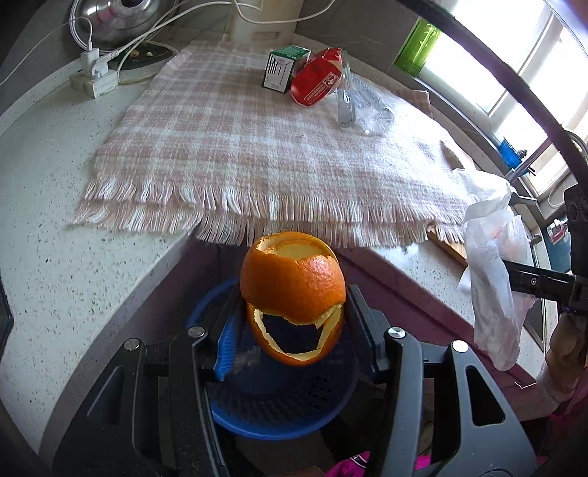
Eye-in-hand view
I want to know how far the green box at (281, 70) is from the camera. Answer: 278 mm
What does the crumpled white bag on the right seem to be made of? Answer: Thin plastic
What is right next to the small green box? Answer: A red container is right next to the green box.
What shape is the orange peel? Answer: It is a rounded, hollow shell with openings cut in it.
